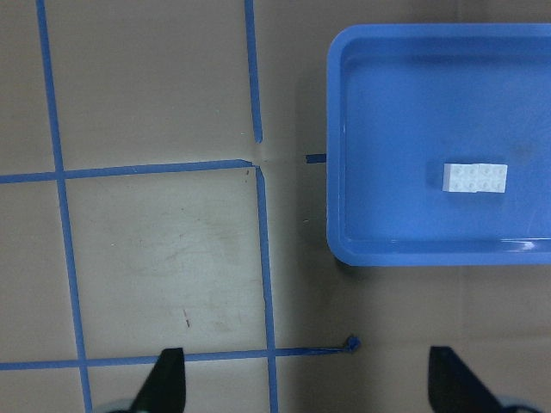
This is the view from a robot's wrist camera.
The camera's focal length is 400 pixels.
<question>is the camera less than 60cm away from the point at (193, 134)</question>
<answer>yep</answer>
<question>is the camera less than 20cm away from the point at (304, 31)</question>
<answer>nope</answer>
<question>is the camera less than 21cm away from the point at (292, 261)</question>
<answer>nope</answer>
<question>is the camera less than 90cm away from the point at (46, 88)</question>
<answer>yep</answer>
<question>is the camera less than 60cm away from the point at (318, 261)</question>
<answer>yep</answer>
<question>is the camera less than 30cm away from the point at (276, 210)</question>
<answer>nope</answer>
